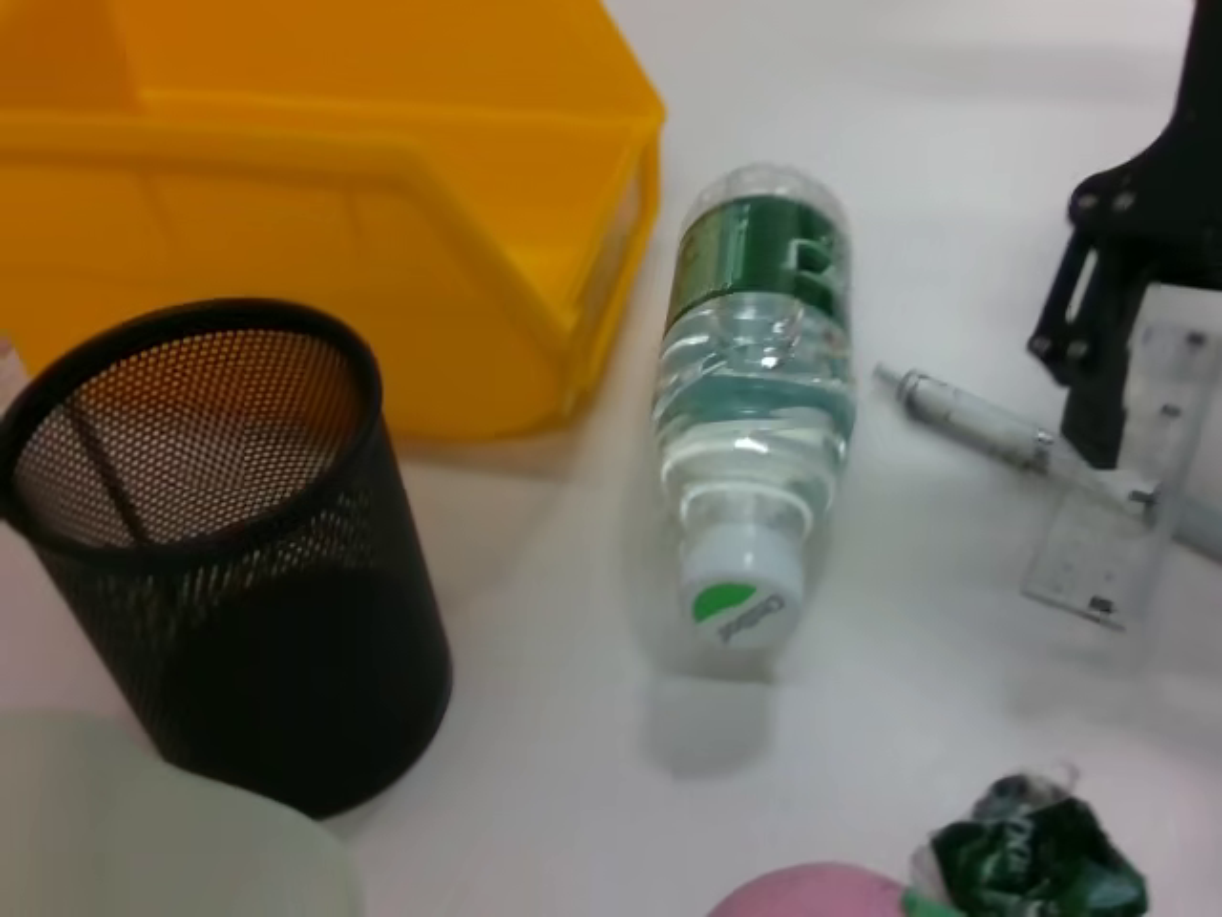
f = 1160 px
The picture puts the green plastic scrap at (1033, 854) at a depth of 24.9 centimetres.
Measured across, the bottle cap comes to 3.0 centimetres.
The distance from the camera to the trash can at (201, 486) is 29.6 centimetres.
